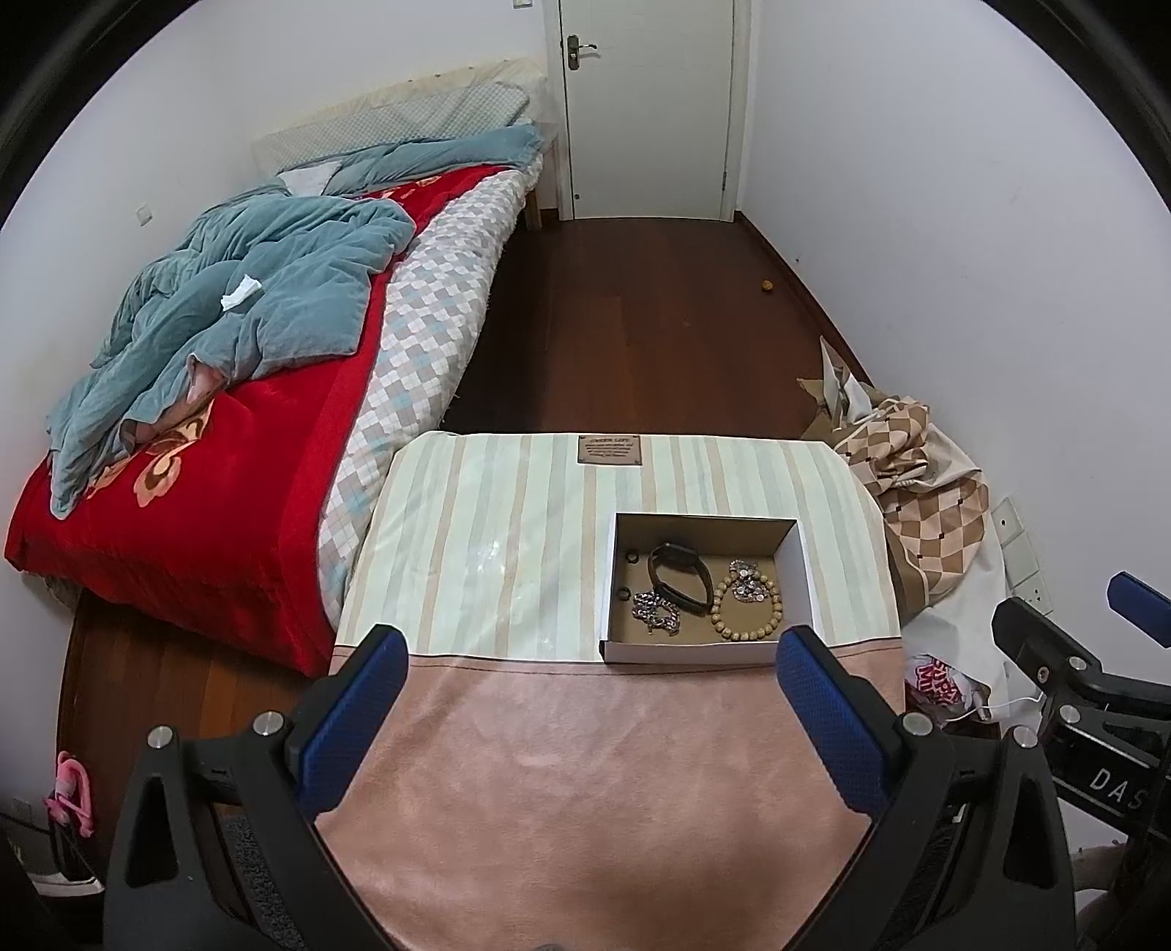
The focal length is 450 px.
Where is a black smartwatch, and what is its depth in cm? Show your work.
Location: (677, 556)
Opposite edges: (647, 559), (713, 592)
Size in the image = sqrt((713 - 647)**2 + (592 - 559)**2) = 74 px
Physical size ~ 7.5 cm
Distance from the camera = focal length * physical size / size in the image = 450 * 7.5 / 74 = 45.6 cm
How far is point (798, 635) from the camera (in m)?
0.100
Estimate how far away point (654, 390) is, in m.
1.260
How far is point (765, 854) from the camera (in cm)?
27.7
